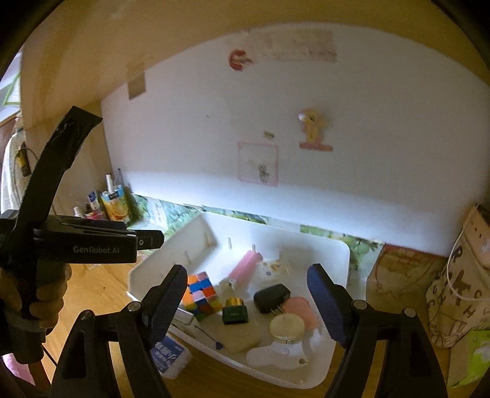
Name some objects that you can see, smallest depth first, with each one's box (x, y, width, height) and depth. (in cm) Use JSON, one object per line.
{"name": "blue white packet", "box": [151, 335, 41, 44], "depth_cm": 18.9}
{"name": "dark green bottle", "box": [222, 298, 27, 27], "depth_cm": 25.4}
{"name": "colorful puzzle cube", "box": [182, 272, 40, 49], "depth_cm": 25.7}
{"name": "pink round pad", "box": [282, 296, 36, 34], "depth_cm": 27.2}
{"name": "pink tube", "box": [228, 250, 35, 36], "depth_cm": 34.3}
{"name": "white plastic bin", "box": [129, 213, 220, 176], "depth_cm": 44.0}

